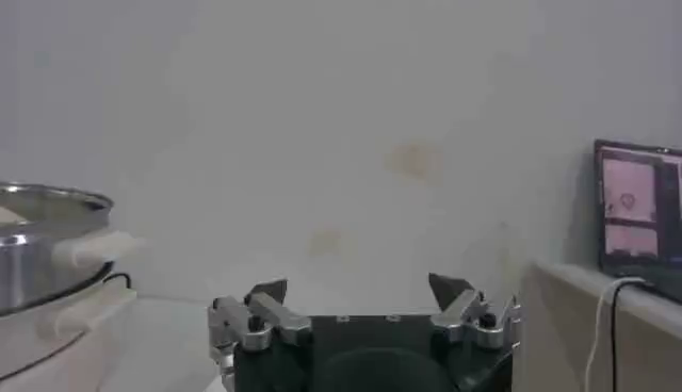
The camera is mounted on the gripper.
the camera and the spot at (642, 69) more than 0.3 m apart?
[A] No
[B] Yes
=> [B]
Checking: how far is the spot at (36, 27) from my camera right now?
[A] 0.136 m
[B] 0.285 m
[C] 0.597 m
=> [C]
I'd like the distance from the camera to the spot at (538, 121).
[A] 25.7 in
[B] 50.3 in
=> [A]
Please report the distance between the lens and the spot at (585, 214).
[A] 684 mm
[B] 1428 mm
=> [A]
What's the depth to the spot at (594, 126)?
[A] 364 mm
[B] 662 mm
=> [B]
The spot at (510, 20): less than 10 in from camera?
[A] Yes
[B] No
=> [B]
